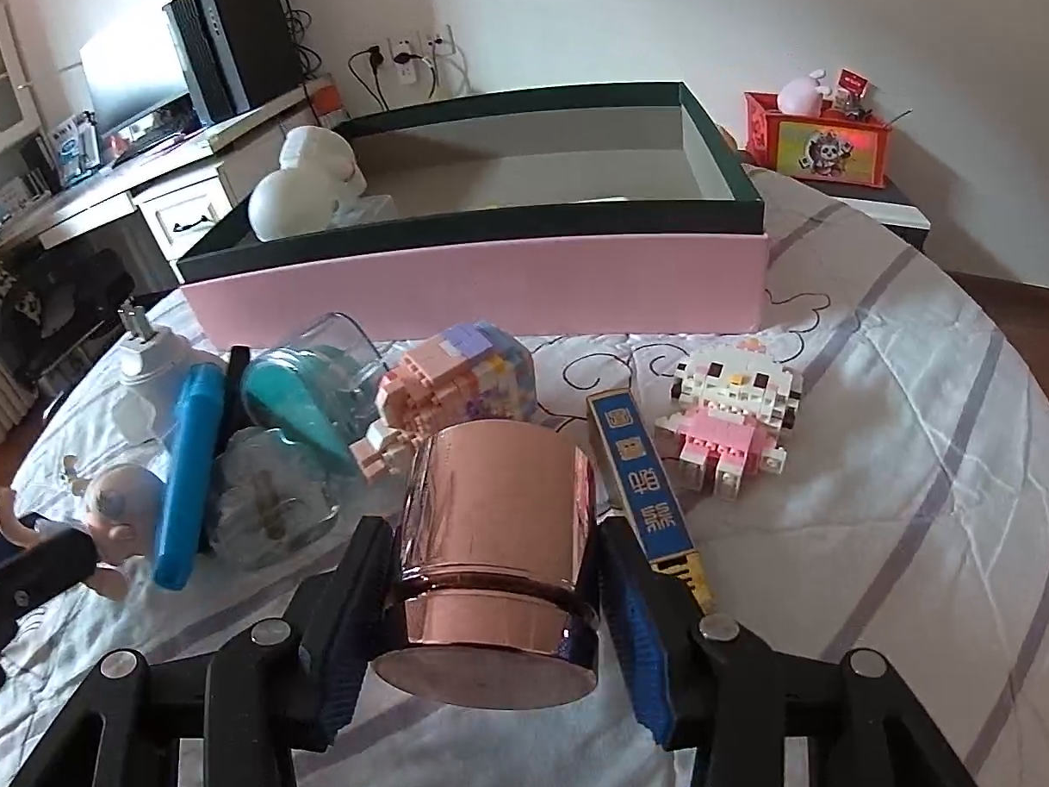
Query: If I'm looking through this camera, how far away is the copper-coloured cup?
Options: 9 centimeters | 5 centimeters | 16 centimeters
Result: 9 centimeters
Query: Looking at the picture, what's the actual width of the copper-coloured cup?
Options: 14 centimeters | 4 centimeters | 6 centimeters | 9 centimeters
Result: 4 centimeters
